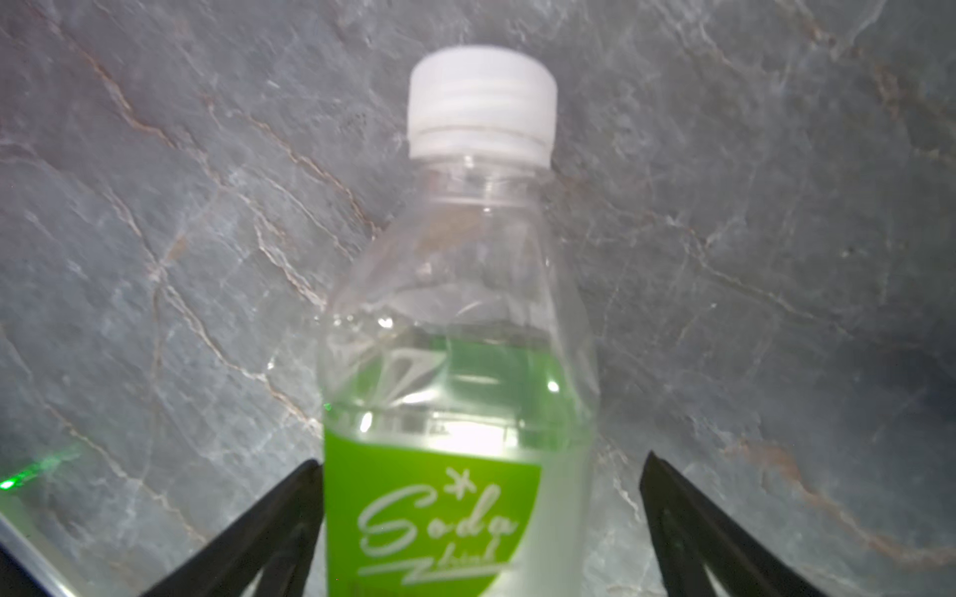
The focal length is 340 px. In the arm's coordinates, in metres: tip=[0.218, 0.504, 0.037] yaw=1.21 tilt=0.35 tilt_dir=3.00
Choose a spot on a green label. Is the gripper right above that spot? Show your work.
Green label: at (426, 515)
Spot straight below the gripper: (484, 430)
Error right in the picture ~ -0.006 m
Error up in the picture ~ 0.017 m (as if seen from straight overhead; perspective puts the point's pixel below the landing spot)
Picture right, in the arm's axes = (cos(yaw), sin(yaw)) = (cos(1.21), sin(1.21)) = (0.353, 0.936)
Picture up, in the arm's axes = (-sin(yaw), cos(yaw)) = (-0.936, 0.353)
Move = error right * picture right + error up * picture up = -0.006 * (0.353, 0.936) + 0.017 * (-0.936, 0.353) = (-0.018, 0.000) m
New position = tip + move = (0.218, 0.504) + (-0.018, 0.000) = (0.200, 0.504) m
Length of the move = sqrt((-0.018)**2 + 0.000**2) = 0.018 m
Lined up (within 0.02 m)? 0.018 < 0.02, so yes
